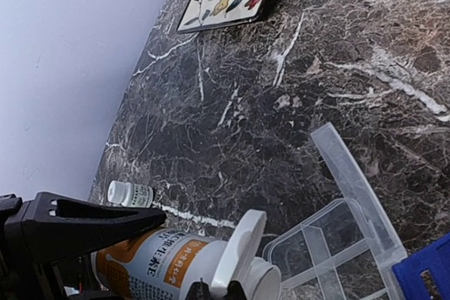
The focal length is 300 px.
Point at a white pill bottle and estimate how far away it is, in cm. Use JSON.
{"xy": [151, 269], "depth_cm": 13.2}
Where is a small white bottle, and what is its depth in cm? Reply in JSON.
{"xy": [127, 193], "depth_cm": 33.1}
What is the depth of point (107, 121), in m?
0.675
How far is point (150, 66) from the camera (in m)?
0.542
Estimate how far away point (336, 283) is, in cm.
13.9
